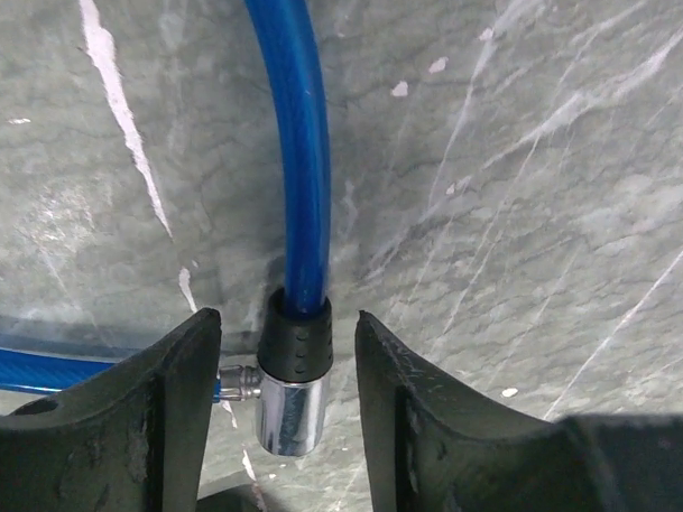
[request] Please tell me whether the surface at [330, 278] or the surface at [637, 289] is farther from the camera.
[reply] The surface at [637, 289].
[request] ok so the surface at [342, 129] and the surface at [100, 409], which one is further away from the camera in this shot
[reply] The surface at [342, 129].
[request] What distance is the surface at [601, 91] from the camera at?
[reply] 13.8 centimetres.
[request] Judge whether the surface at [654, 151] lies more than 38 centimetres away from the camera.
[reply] No.
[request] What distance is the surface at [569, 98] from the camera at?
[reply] 13.7 centimetres.
